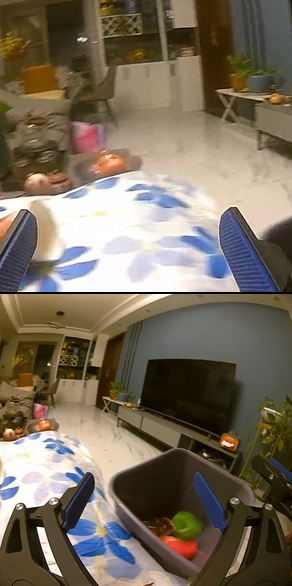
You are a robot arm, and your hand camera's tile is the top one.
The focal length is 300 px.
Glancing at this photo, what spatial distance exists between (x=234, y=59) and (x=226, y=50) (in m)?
0.86

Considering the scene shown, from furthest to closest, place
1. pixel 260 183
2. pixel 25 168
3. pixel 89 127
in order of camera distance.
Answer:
1. pixel 89 127
2. pixel 260 183
3. pixel 25 168

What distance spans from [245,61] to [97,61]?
2.90 meters

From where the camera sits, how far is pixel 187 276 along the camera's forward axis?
27.5cm

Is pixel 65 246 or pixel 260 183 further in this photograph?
pixel 260 183

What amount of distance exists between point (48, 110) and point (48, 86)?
1.18 m

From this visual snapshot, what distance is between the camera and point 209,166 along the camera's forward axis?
2225 mm

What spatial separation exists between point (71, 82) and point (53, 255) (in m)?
3.44

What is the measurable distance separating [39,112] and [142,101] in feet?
10.63

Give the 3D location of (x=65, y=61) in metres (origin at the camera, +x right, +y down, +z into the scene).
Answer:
(-1.381, -1.469, 5.019)

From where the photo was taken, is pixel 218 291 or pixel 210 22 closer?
pixel 218 291

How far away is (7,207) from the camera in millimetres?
495

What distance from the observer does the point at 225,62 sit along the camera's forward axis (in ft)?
12.39

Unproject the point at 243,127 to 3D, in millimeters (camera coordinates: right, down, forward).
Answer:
(1073, -200, 3218)

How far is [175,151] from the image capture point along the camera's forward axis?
105.80 inches

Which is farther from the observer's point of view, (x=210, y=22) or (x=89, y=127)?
(x=210, y=22)

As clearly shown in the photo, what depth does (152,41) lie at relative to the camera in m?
5.03

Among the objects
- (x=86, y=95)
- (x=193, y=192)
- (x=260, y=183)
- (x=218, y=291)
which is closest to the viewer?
(x=218, y=291)

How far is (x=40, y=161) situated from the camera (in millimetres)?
1003

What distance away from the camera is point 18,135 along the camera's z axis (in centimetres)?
112.2

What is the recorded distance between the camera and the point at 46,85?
122.16 inches

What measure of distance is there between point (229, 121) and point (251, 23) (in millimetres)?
1208

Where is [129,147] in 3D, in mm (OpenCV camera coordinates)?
(-162, 9, 2956)
